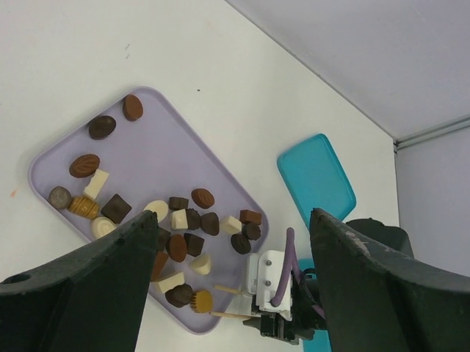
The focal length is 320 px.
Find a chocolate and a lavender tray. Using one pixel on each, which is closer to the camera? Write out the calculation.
Chocolate: at (100, 126), depth ≈ 38.8 cm
Lavender tray: at (159, 163), depth ≈ 44.4 cm
Depths: 38.8 < 44.4
Closer to the camera: chocolate
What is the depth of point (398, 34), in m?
0.682
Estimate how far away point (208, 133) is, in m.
0.517
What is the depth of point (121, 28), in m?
0.467
